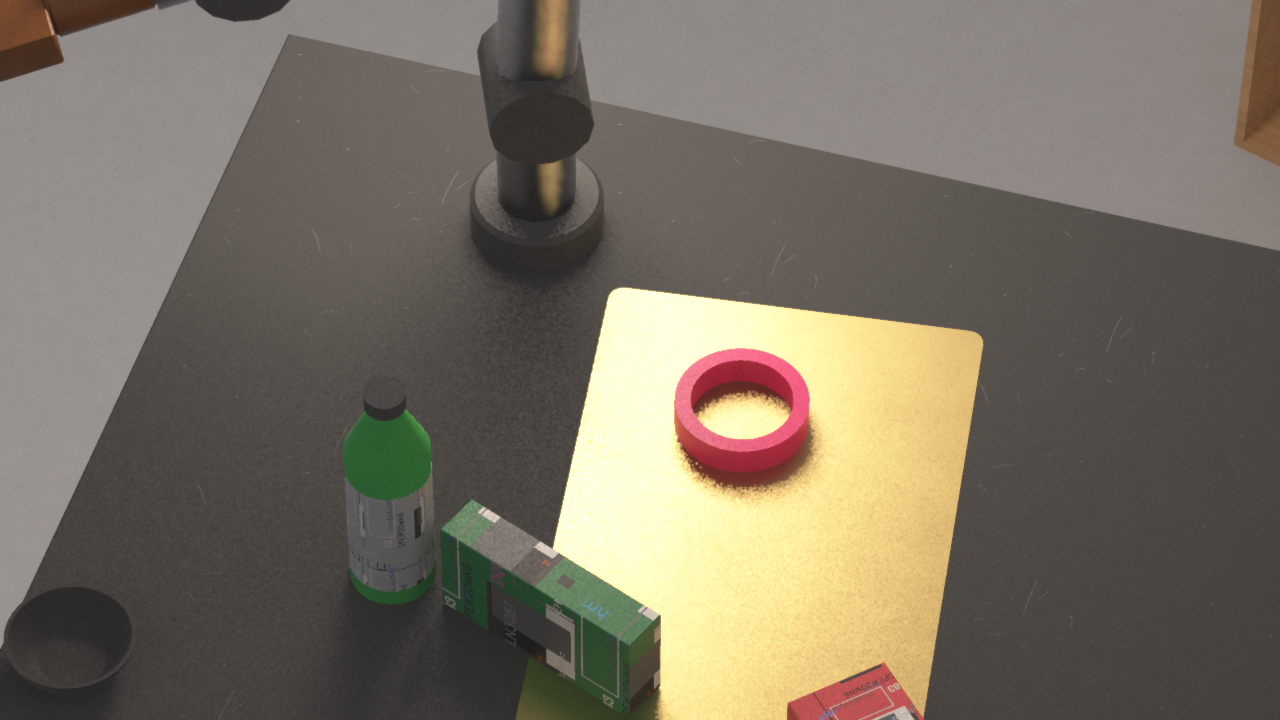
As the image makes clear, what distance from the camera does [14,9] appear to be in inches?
154.86

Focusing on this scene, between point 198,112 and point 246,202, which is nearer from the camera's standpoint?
point 246,202

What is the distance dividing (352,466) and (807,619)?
0.35m

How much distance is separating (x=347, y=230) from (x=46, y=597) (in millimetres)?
427

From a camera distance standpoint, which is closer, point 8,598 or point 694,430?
point 694,430

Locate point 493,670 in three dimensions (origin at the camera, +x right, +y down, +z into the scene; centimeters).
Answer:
(-10.4, 22.0, 390.1)

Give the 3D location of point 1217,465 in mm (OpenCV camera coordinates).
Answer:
(423, 77, 4027)

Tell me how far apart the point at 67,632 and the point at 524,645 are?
1.071ft

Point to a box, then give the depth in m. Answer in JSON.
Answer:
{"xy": [551, 608], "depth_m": 3.845}

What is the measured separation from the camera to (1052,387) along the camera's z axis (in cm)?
407.5

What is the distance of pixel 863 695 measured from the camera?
12.646 feet

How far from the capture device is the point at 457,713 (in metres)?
3.88

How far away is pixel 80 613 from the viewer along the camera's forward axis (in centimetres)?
391.6

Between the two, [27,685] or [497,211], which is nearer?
[27,685]

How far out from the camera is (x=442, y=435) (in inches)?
159.13

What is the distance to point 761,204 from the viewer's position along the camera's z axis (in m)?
4.19

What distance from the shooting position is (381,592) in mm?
3930

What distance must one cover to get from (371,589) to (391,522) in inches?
3.25
